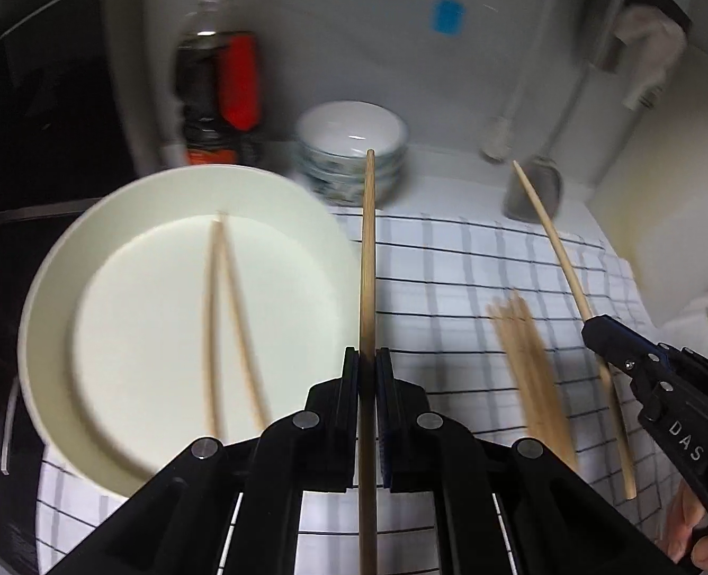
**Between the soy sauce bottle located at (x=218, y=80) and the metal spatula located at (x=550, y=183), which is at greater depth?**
The metal spatula, I'd say.

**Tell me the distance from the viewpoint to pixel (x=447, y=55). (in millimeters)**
Depth: 304 millimeters.

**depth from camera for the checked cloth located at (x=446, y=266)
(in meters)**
I'd say 0.340 meters.

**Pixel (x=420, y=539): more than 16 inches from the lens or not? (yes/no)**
no

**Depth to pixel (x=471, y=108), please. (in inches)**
Looks like 14.3 inches.

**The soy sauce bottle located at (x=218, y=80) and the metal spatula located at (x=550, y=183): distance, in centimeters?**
Straight line: 41.3 centimeters.

